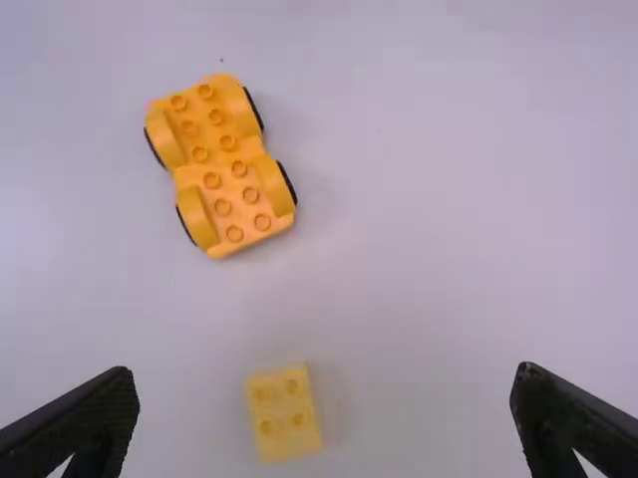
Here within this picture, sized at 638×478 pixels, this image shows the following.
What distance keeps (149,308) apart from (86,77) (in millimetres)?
145

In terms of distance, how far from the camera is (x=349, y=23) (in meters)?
0.244

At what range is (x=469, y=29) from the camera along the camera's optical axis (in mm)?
246

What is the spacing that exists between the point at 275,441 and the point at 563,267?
190 mm

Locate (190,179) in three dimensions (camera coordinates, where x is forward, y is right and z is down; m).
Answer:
(0.206, -0.068, -0.034)

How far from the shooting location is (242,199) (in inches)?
8.03

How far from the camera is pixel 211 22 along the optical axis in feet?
0.790

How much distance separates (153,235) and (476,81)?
8.53 inches

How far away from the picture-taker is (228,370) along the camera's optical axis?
21.6cm

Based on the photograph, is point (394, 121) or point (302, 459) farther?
point (394, 121)

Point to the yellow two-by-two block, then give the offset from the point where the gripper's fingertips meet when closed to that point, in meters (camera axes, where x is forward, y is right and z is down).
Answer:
(284,412), offset (0.100, -0.018, 0.050)

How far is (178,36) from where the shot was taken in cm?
23.9

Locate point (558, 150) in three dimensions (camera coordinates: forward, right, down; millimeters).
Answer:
(238, 147, -57)

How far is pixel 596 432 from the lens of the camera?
66mm

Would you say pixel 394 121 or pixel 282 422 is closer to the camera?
pixel 282 422

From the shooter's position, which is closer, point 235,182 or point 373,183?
point 235,182

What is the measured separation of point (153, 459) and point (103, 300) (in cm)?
9.1

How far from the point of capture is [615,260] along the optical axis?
9.10 inches
